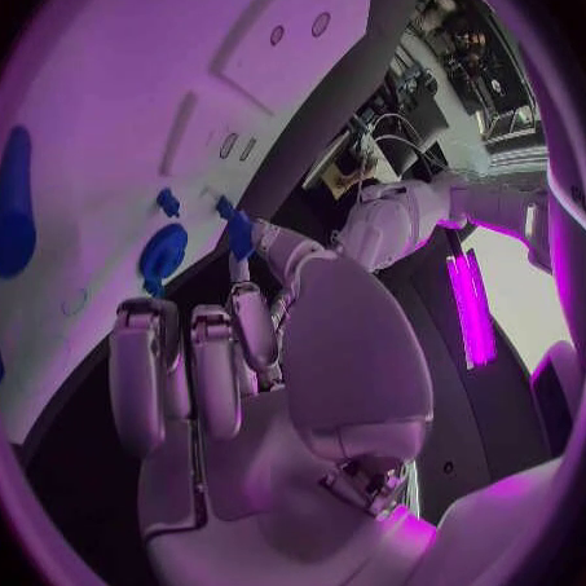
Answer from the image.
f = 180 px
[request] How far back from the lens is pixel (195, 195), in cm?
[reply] 15.2
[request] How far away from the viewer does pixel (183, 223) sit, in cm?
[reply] 16.3
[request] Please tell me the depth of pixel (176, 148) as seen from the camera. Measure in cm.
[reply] 8.3
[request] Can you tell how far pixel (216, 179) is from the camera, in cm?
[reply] 16.2
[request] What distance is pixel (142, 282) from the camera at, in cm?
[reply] 15.5
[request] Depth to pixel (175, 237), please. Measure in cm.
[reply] 14.6
